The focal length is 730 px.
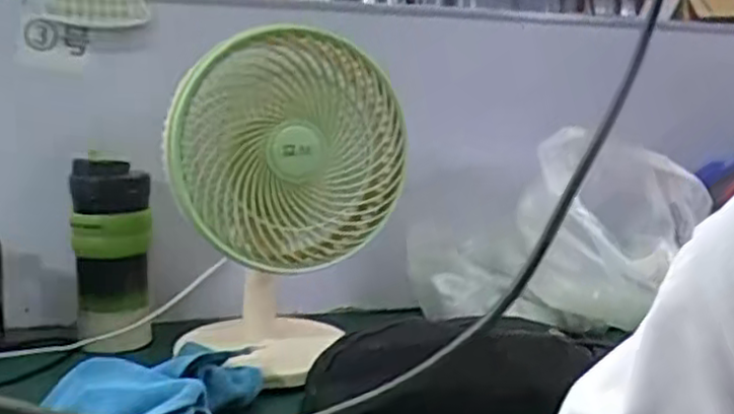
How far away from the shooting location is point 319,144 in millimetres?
687

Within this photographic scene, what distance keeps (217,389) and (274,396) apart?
69 mm

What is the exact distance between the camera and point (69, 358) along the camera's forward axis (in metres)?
0.779

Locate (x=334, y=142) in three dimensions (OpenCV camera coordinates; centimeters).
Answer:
(-3.2, -6.2, 69.8)

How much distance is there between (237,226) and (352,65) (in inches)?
7.88

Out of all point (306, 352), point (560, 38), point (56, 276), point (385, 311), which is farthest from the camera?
point (560, 38)

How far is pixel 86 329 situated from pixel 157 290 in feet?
0.292

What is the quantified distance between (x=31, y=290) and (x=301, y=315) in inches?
13.15

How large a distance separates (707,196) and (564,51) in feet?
1.349

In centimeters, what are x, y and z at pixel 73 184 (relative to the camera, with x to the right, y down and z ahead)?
(-32.1, -2.5, 79.4)

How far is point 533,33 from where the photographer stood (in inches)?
44.23

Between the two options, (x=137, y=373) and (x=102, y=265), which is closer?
(x=137, y=373)

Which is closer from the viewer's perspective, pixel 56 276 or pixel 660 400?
pixel 660 400

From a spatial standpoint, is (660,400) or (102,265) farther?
(102,265)

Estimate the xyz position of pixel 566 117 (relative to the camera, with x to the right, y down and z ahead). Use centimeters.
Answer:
(32.0, -14.4, 116.9)

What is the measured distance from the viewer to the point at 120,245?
0.822 meters

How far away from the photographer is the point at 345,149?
70.1cm

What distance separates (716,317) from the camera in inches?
8.97

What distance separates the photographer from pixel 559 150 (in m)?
0.859

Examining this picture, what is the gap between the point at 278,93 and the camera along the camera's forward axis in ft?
2.324

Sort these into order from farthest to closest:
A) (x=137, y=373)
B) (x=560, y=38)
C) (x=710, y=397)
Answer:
(x=560, y=38)
(x=137, y=373)
(x=710, y=397)

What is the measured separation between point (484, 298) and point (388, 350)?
268mm

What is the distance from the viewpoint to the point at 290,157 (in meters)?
0.675
